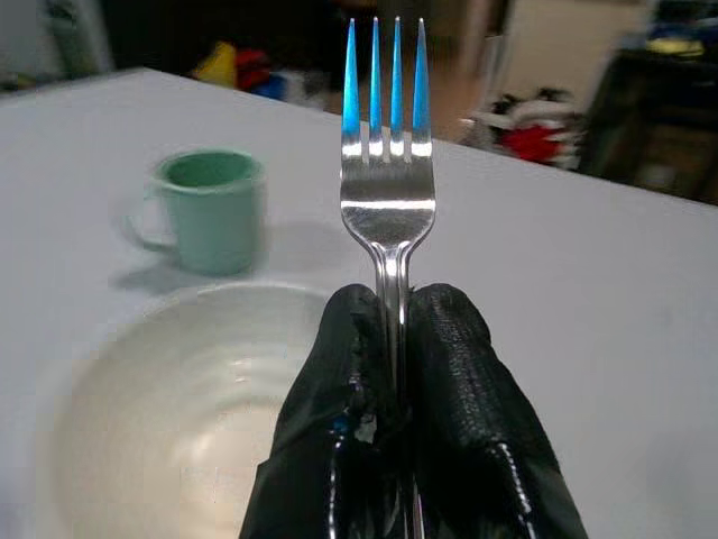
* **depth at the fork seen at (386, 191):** 12.0 cm
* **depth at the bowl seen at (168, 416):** 22.8 cm
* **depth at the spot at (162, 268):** 36.6 cm
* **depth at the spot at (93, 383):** 20.7 cm
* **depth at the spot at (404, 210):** 11.8 cm
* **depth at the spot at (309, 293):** 25.6 cm
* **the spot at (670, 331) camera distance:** 34.7 cm
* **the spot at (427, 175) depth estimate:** 12.2 cm
